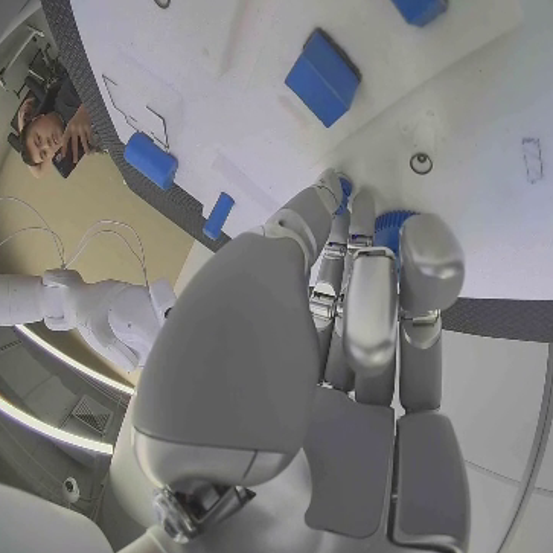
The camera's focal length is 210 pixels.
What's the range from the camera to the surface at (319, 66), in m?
Looks like 0.051 m.
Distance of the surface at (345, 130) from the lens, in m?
About 0.082 m from the camera.
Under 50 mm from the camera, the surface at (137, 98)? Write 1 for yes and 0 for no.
0
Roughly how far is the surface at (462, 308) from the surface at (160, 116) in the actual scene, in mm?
Best guess: 305 mm.
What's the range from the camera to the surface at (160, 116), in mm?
Depth: 118 mm.
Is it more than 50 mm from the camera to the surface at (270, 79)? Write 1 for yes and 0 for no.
1
